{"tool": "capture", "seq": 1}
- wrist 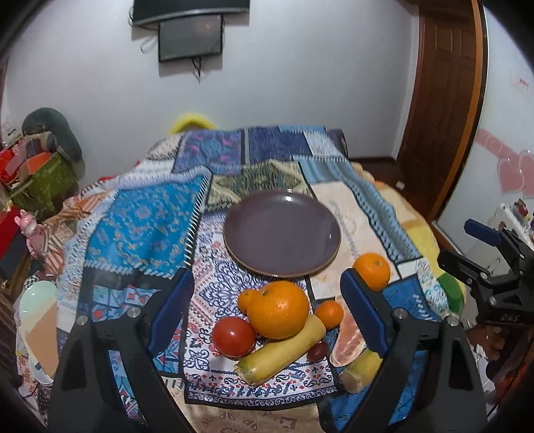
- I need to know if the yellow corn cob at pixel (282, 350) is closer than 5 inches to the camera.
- no
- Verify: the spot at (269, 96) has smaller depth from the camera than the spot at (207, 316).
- no
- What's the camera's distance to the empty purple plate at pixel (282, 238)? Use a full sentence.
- The z-distance from the camera to the empty purple plate at pixel (282, 238) is 13.3 inches.
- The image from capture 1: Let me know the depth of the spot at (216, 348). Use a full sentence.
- From the lens, the spot at (216, 348) is about 7.1 inches away.
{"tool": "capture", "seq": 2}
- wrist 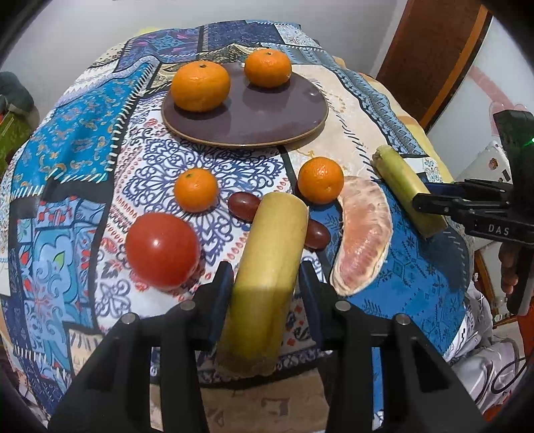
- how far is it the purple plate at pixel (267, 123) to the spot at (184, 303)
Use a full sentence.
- The spot at (184, 303) lies at a distance from the purple plate at pixel (267, 123) of about 7.4 inches.
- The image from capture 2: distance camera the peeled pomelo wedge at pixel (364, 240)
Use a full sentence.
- The distance between the lens and the peeled pomelo wedge at pixel (364, 240) is 5.3 inches.
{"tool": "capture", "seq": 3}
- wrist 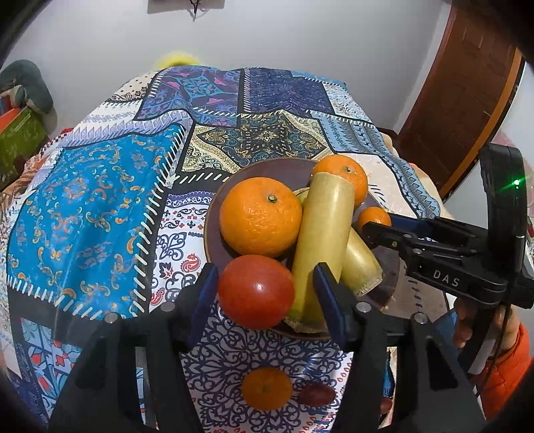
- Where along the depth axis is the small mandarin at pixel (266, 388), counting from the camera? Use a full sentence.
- As far as I can tell, the small mandarin at pixel (266, 388) is 3.7 inches from the camera.
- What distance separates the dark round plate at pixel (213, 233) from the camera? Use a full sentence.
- The picture puts the dark round plate at pixel (213, 233) at a depth of 6.5 inches.
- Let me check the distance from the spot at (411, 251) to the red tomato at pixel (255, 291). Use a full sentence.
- The 3D distance between the spot at (411, 251) and the red tomato at pixel (255, 291) comes to 4.3 inches.
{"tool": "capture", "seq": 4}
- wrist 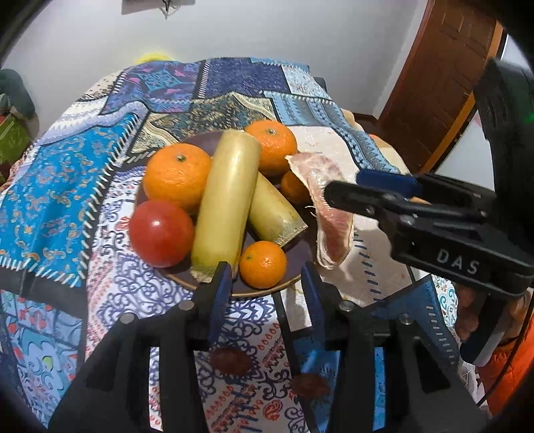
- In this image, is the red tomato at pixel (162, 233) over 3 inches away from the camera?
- yes
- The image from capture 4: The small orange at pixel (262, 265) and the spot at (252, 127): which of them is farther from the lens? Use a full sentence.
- Measured from the camera, the farther of the small orange at pixel (262, 265) and the spot at (252, 127) is the spot at (252, 127).
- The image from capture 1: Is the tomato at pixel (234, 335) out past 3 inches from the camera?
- yes
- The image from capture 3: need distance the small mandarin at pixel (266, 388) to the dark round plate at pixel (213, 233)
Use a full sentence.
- Measured in 3D, the distance from the small mandarin at pixel (266, 388) to the dark round plate at pixel (213, 233) is 4.9 inches.
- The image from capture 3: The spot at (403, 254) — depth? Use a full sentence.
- The range from the camera to the spot at (403, 254) is 5.1 inches.
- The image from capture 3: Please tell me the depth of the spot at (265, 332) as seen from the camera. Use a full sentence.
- The distance between the lens and the spot at (265, 332) is 5.5 inches.
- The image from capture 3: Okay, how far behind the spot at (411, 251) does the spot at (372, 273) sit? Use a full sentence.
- From the viewpoint, the spot at (372, 273) is farther than the spot at (411, 251) by approximately 1.1 inches.
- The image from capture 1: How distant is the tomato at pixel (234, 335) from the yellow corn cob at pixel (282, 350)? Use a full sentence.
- The segment joining the yellow corn cob at pixel (282, 350) and the tomato at pixel (234, 335) has a length of 2.0 inches.
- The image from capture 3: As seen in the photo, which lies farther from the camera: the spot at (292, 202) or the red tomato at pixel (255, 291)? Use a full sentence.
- Looking at the spot at (292, 202) and the red tomato at pixel (255, 291), the one further back is the spot at (292, 202).
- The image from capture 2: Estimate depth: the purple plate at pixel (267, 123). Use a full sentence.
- Measured from the camera, the purple plate at pixel (267, 123) is 7.9 inches away.
